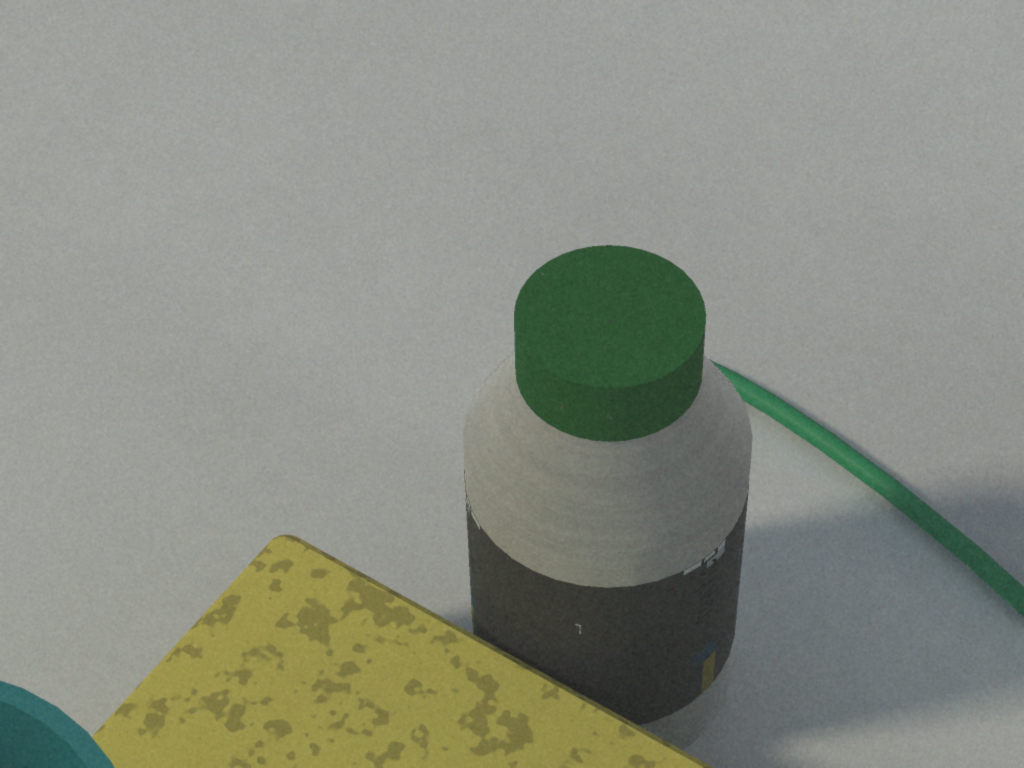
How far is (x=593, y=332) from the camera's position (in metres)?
0.362

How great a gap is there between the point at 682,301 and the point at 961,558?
11.3cm

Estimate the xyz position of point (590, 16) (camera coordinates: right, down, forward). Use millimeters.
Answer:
(19, -88, 557)

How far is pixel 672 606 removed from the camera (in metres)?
0.387

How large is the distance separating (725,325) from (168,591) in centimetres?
13.0

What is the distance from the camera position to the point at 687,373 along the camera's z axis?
14.21 inches

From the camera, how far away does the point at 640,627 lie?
0.388 meters

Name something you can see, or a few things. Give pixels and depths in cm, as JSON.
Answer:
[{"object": "bottle", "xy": [611, 491], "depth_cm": 36.8}]

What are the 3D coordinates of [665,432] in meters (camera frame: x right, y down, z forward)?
(0.024, 0.008, 0.367)

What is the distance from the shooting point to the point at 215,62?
549 millimetres

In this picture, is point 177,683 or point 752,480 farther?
point 752,480

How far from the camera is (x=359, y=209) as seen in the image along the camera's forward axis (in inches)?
20.35

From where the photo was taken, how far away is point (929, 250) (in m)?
0.506

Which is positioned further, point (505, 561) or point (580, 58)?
point (580, 58)

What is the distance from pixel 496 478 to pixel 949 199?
18.0 centimetres

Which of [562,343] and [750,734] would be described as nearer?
[562,343]

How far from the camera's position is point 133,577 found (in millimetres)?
453

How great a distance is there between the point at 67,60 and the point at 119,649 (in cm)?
16.9
